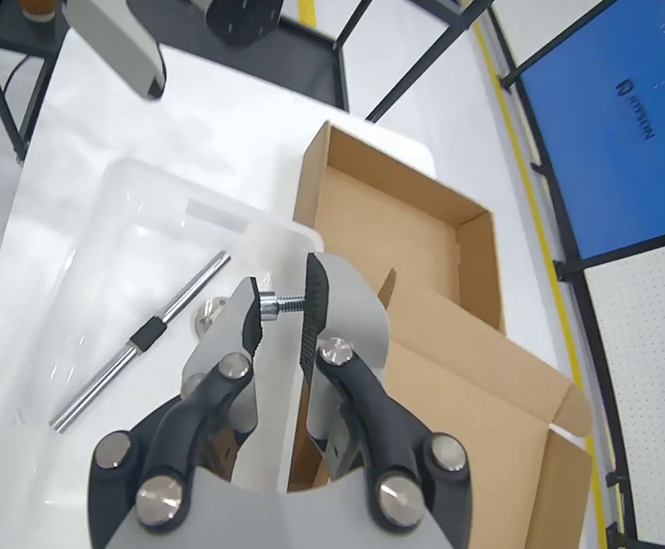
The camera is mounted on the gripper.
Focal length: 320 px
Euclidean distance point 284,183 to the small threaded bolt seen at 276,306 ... 0.352 m
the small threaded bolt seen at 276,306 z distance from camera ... 0.115 m
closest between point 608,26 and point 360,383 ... point 360,383
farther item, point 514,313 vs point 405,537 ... point 514,313
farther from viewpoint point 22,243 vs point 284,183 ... point 284,183
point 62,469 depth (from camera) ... 0.241 m
